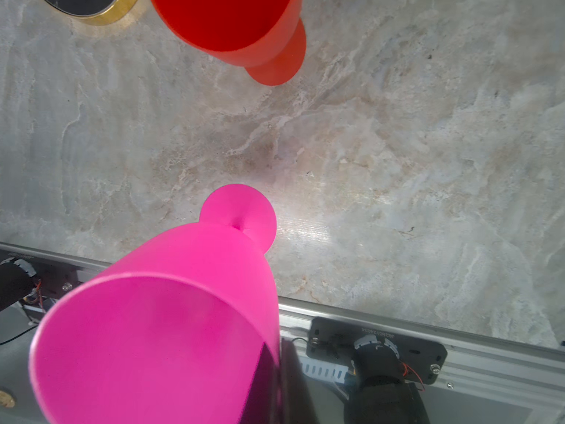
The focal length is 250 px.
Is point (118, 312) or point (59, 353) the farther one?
point (118, 312)

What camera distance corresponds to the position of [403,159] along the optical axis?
0.30 meters

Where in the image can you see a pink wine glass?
(158, 337)

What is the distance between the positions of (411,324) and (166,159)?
0.42 metres

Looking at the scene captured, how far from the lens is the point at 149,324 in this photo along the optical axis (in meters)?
0.13

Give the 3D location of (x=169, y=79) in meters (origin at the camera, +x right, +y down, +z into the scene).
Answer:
(-0.139, -0.152, 0.300)

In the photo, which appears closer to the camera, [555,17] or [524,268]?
[555,17]

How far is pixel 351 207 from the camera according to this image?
1.057ft

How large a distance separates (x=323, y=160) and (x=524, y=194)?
0.766 feet

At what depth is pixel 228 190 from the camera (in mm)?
228

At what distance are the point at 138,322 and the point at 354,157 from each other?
0.870 feet

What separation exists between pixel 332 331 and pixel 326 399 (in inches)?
5.56

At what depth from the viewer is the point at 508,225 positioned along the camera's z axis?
304mm

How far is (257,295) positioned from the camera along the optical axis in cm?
8.7

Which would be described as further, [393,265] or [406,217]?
[393,265]

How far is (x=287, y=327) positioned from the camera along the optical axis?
1.298ft

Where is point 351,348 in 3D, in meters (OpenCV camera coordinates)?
(0.109, 0.201, 0.388)

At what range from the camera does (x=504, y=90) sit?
10.30 inches
